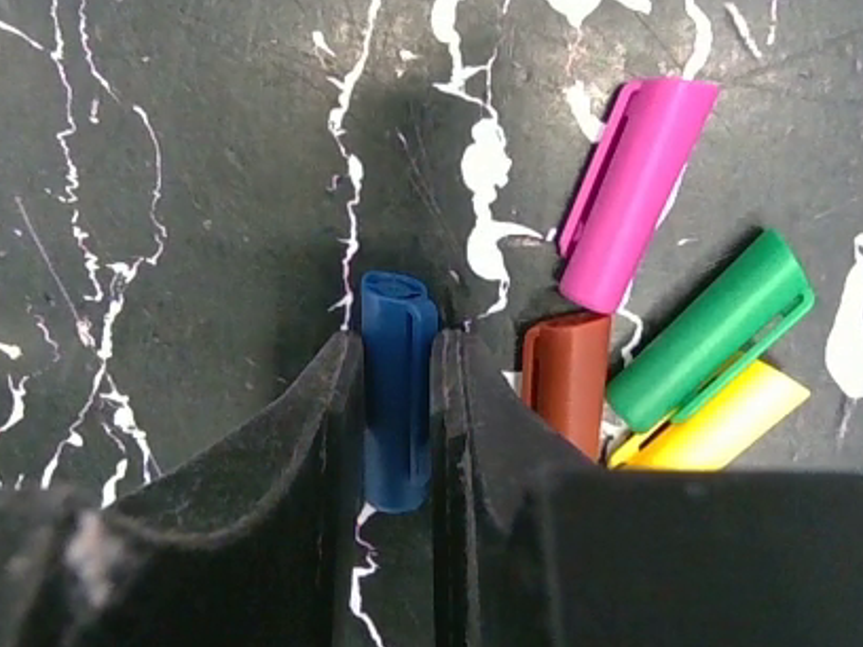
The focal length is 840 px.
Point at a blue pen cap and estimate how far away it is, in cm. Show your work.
Position in the image: (400, 320)
Edge pixels: (399, 275), (399, 510)
Apparent span = 510 - 275 = 235 px
Physical span ~ 4.3 cm
Depth = focal length * physical span / apparent span = 840 * 4.3 / 235 = 15.4 cm
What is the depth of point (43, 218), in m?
0.149
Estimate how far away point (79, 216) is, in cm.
14.9
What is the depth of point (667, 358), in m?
0.143
